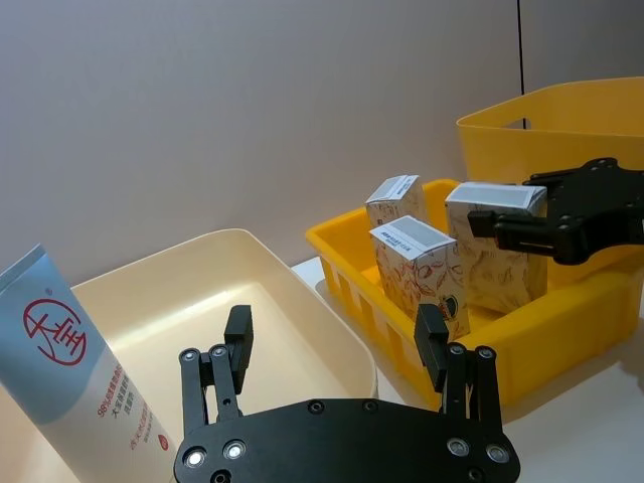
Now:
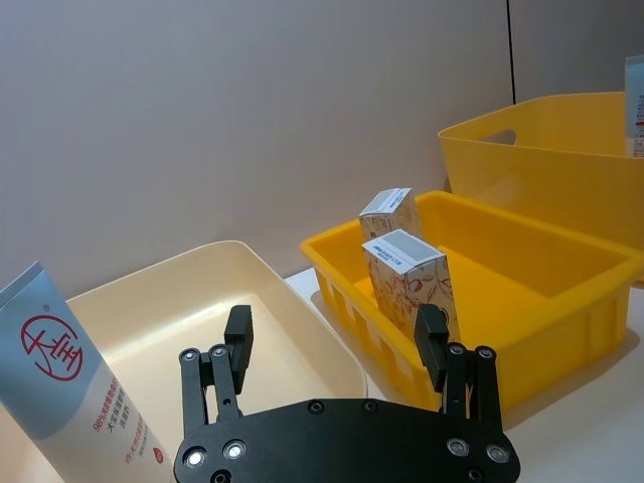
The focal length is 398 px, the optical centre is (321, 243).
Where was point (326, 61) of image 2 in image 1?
[332, 46]
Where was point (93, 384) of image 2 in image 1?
[96, 370]
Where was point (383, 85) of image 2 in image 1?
[391, 70]
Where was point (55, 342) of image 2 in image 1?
[58, 326]
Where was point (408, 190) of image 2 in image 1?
[415, 177]
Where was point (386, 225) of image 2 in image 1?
[394, 212]
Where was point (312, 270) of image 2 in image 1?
[317, 258]
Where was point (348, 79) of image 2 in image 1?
[355, 64]
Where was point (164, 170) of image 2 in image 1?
[168, 156]
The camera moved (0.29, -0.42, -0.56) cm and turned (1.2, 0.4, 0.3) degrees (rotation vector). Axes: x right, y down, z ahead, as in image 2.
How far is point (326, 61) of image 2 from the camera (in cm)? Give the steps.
Match in image 1: (332, 46)
Lens distortion: small
With the camera's turn undone = (332, 46) rotated by (-1.2, -0.4, -0.3) degrees = (328, 56)
Shift in y = 56 - 61 = -5 px, too small to triangulate
Depth ≈ 45.3 cm
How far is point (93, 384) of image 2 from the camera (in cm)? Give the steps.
Match in image 1: (96, 370)
Lens distortion: small
With the camera's turn undone = (96, 370) rotated by (-1.2, -0.4, -0.3) degrees = (91, 381)
Shift in y = 381 - 384 = -3 px, too small to triangulate
Depth ≈ 21.4 cm
